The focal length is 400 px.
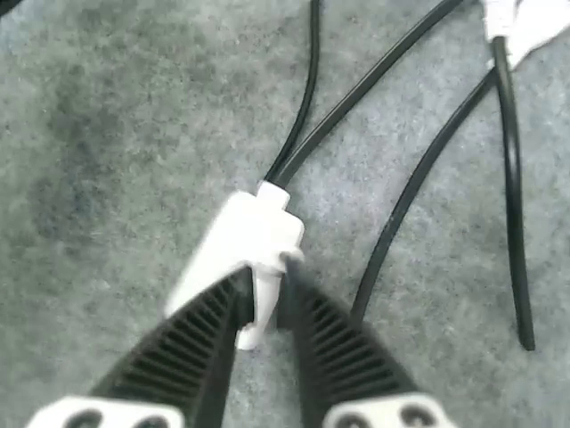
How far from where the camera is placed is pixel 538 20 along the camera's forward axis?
153 mm

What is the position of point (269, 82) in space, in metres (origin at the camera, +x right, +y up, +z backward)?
(-0.004, 0.049, -0.156)

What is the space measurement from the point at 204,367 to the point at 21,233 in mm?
105

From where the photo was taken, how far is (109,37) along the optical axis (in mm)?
157

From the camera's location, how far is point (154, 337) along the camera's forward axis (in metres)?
0.095

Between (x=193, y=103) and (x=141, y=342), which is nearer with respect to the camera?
(x=141, y=342)

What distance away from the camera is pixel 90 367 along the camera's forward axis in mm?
153

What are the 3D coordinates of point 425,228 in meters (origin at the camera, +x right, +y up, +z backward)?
(0.057, -0.007, -0.160)

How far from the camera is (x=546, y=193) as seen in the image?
0.163 m

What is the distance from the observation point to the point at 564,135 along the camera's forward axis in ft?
0.537

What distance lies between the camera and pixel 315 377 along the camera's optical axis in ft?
0.288

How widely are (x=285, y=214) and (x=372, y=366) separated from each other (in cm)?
6.6

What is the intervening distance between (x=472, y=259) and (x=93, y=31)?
0.173 meters

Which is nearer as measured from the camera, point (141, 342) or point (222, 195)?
point (141, 342)

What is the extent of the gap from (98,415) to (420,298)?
0.124 m

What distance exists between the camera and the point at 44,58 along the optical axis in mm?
155

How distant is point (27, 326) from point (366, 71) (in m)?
0.161

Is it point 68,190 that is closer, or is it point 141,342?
point 141,342

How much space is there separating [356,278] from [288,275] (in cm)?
4.3

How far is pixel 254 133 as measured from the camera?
0.513 feet

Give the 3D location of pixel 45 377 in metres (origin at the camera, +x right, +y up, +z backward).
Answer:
(-0.088, -0.063, -0.152)
